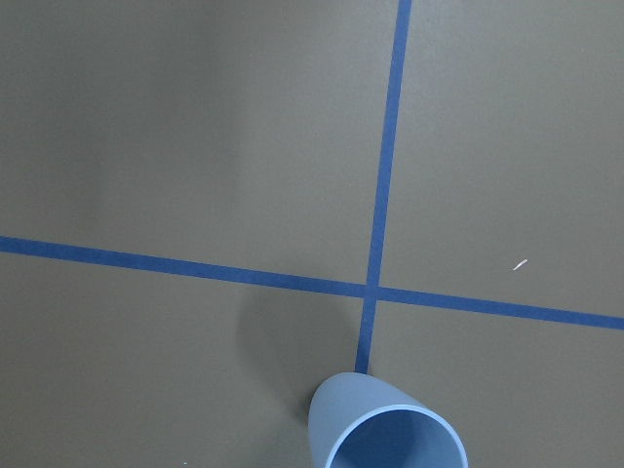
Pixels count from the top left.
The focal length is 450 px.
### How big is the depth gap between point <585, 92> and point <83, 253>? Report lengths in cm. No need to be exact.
7 cm.

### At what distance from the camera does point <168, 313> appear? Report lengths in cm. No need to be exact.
31 cm.

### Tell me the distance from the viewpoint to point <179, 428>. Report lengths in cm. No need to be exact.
31 cm.

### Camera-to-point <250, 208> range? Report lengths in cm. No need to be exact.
32 cm.

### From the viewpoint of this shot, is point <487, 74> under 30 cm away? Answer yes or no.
No.

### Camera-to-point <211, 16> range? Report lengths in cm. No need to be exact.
32 cm.

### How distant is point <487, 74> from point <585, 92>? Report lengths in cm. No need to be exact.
9 cm.

